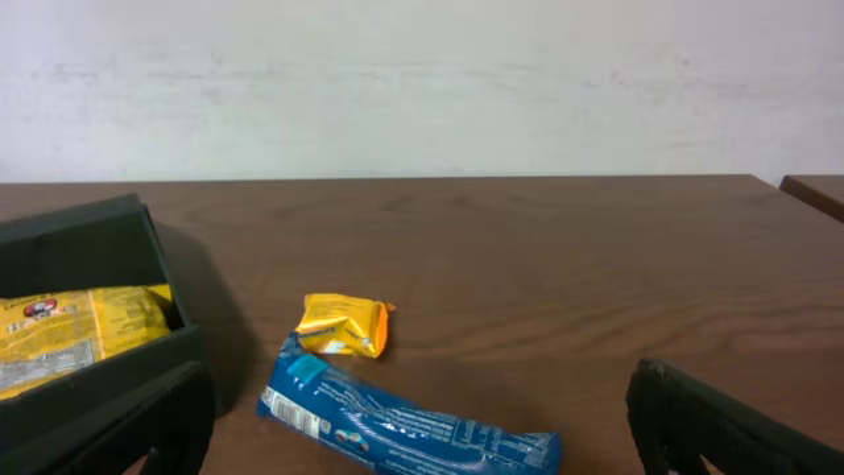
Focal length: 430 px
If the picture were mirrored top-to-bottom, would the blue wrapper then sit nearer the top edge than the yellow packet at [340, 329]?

yes

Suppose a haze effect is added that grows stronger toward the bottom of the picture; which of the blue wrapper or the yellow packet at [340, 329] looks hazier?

the blue wrapper

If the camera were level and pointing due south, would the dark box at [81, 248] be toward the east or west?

east

